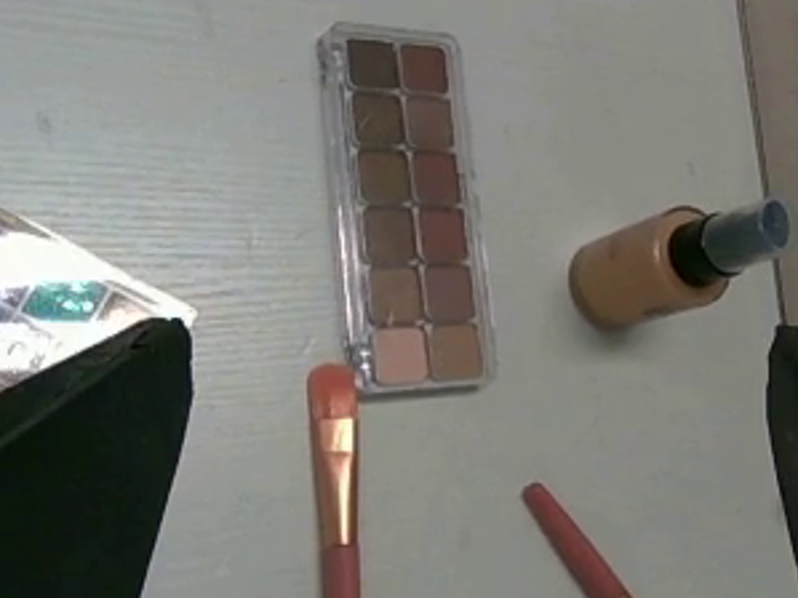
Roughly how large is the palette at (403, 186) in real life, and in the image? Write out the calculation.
True span ≈ 13.0 cm
Edge pixels: (388, 31), (424, 387)
Apparent span = sqrt((424 - 388)^2 + (387 - 31)^2) = 358 px
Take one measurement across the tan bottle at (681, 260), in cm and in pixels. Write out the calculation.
True span ≈ 3.3 cm
Edge pixels: (668, 213), (694, 305)
Apparent span = sqrt((694 - 668)^2 + (305 - 213)^2) = 96 px
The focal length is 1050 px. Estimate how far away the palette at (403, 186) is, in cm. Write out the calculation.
Distance = focal length * true span / apparent span = 1050 * 13.0 / 358 = 38.1 cm
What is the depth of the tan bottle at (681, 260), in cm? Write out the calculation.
Distance = focal length * true span / apparent span = 1050 * 3.3 / 96 = 36.1 cm
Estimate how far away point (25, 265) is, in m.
0.304
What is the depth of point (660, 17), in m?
0.465
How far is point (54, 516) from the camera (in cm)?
10.8
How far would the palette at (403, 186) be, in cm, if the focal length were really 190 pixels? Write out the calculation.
Distance = focal length * true span / apparent span = 190 * 13.0 / 358 = 6.9 cm
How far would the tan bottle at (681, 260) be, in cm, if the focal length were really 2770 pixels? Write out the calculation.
Distance = focal length * true span / apparent span = 2770 * 3.3 / 96 = 95.2 cm
